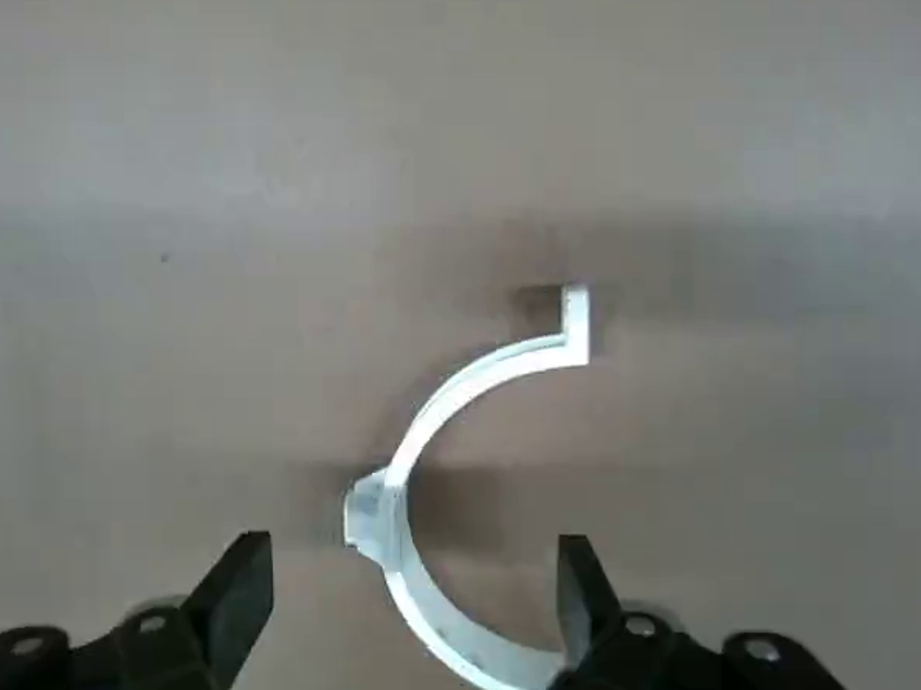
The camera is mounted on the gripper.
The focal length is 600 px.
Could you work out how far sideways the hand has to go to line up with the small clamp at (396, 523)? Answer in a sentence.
The side offset from the fingertips to the small clamp at (396, 523) works out to 9 mm left.
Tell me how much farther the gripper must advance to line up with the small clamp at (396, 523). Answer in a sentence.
Only counting the approach direction, the small clamp at (396, 523) is forward of the fingertip plane by 31 mm.
